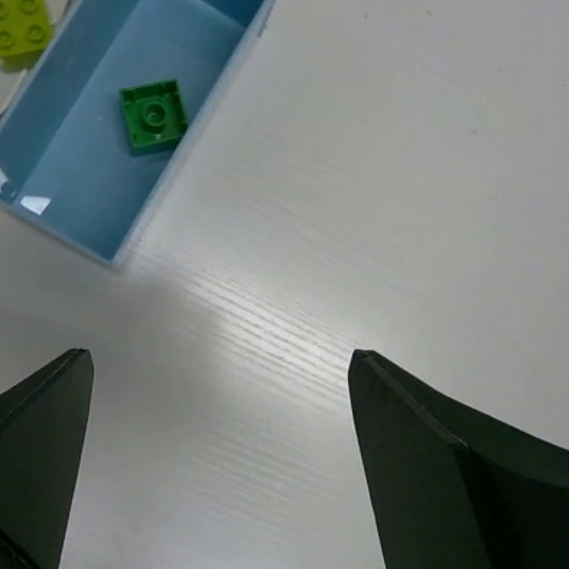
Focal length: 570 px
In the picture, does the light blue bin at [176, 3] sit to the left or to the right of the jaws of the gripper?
left

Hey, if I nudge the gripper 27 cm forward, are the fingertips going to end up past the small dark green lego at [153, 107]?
yes

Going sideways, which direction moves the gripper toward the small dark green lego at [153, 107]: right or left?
left

